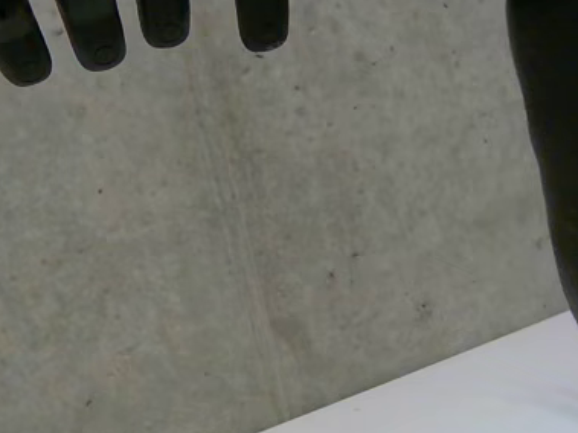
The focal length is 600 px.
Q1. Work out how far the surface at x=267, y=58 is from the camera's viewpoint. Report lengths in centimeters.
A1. roughly 70.1 centimeters

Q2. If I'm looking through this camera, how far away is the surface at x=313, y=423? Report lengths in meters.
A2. roughly 0.684 meters

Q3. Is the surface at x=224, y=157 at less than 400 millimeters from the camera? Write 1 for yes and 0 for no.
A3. 0

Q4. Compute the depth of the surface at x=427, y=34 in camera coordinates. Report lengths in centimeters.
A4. roughly 77.0 centimeters

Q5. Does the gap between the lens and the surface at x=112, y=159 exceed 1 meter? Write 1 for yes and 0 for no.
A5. 0

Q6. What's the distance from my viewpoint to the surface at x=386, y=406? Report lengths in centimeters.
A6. roughly 68.6 centimeters

